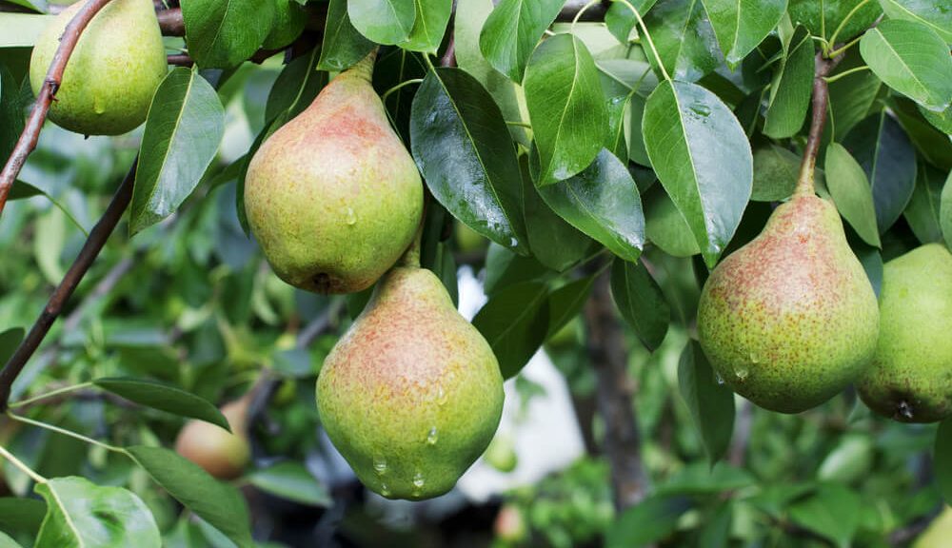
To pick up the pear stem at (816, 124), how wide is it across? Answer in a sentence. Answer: The pear stem at (816, 124) measures 0.6 cm across.
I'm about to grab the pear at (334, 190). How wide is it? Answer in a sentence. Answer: The estimated width of the pear at (334, 190) is 6.7 cm.
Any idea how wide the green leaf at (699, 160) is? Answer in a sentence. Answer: The real width of the green leaf at (699, 160) is roughly 3.7 cm.
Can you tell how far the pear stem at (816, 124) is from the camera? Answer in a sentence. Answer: Looking through the camera, the pear stem at (816, 124) is about 65.4 cm away.
